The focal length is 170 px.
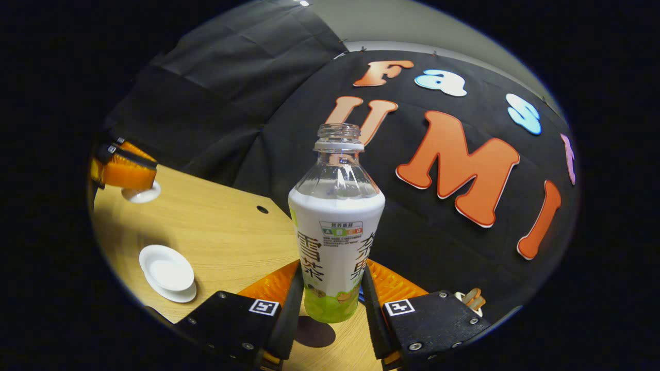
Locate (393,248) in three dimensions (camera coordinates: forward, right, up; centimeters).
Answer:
(44.5, 18.7, -19.9)

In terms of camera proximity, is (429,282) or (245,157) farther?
(245,157)

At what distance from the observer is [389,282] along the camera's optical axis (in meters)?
0.096

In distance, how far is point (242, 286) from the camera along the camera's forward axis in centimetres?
19.4

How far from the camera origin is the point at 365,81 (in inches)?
24.03

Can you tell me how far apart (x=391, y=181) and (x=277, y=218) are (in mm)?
394

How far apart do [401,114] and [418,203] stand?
361 millimetres

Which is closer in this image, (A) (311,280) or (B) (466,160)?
(A) (311,280)

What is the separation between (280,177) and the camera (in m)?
0.722

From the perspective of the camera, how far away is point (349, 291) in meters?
0.103

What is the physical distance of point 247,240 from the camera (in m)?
0.322

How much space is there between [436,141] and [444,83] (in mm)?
377

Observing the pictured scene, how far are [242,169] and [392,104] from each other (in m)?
0.822

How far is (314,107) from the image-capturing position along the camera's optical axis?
705mm

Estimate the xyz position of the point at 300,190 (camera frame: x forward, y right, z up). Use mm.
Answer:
(88, -16, -1)

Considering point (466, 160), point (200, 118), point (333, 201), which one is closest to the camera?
point (333, 201)

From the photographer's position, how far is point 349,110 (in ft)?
2.008
